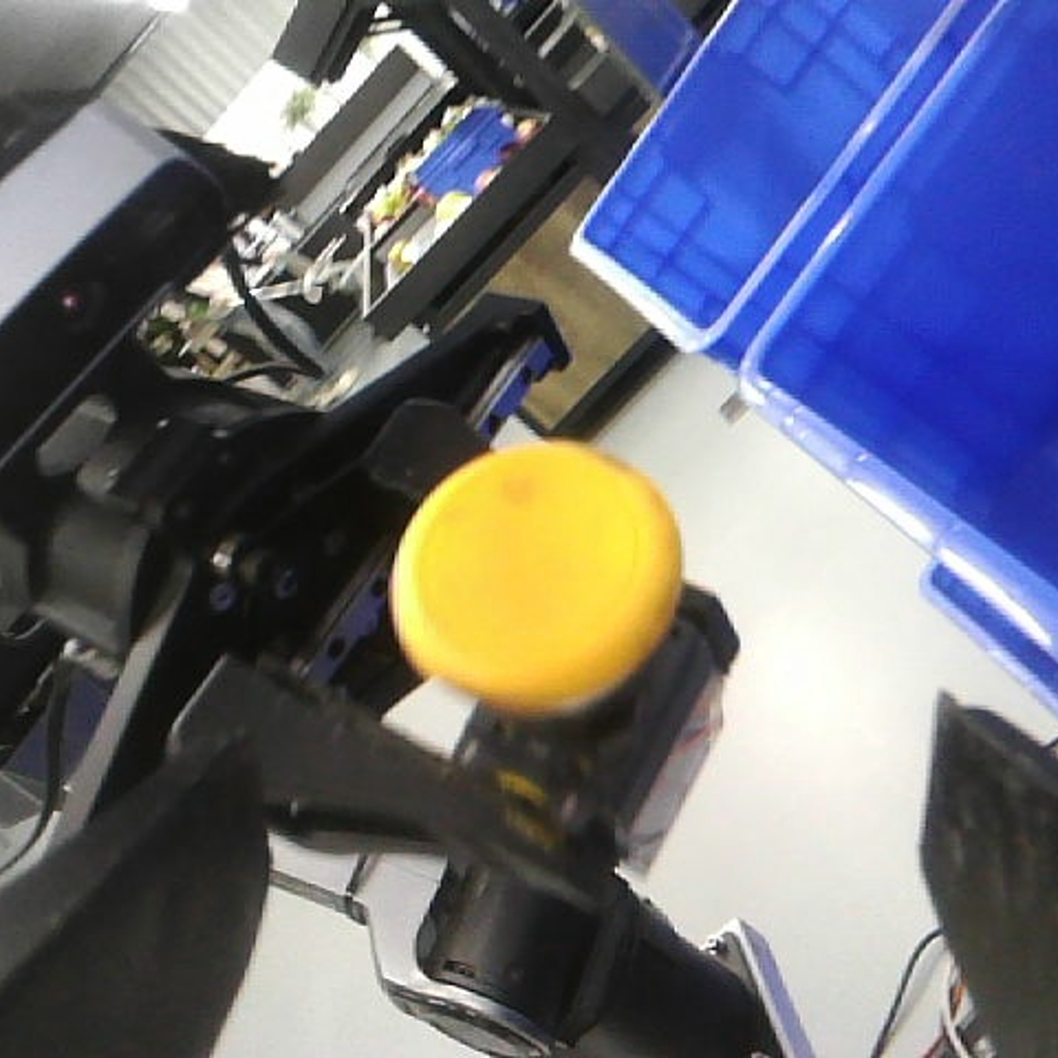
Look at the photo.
Assuming the axes x right, y down, z forward, what is the location of the yellow button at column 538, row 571 in cm relative to the camera?
[-0.4, 0.9, 14.0]
